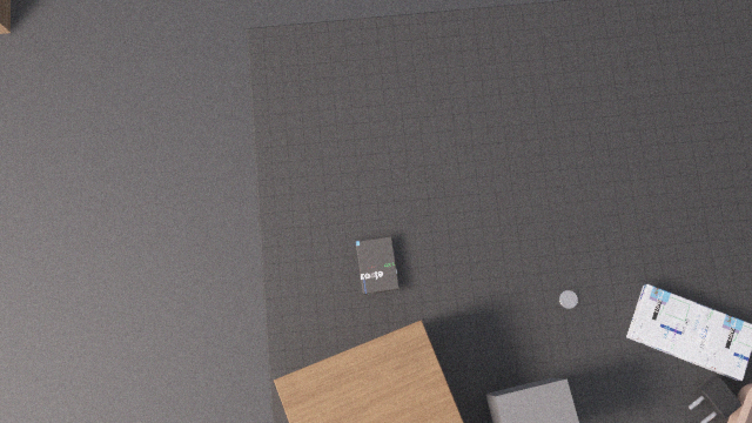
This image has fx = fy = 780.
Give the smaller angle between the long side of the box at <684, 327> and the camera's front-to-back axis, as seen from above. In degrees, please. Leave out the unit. 67
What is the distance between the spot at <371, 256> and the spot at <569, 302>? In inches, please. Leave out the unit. 8.4
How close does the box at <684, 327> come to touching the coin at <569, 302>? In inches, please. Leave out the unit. 2.3
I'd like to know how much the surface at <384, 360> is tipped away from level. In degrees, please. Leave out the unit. 0
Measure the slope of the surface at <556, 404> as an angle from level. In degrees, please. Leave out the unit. 0
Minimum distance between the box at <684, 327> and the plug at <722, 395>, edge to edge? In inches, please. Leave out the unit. 0.2
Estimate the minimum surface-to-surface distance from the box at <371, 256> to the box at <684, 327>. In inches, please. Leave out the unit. 9.5
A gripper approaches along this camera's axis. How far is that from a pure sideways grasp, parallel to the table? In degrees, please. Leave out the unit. 79
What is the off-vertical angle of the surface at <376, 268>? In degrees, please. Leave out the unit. 90
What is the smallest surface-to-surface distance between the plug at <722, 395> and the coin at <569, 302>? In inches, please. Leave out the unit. 5.7
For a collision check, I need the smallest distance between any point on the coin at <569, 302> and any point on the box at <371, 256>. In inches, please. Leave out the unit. 6.7
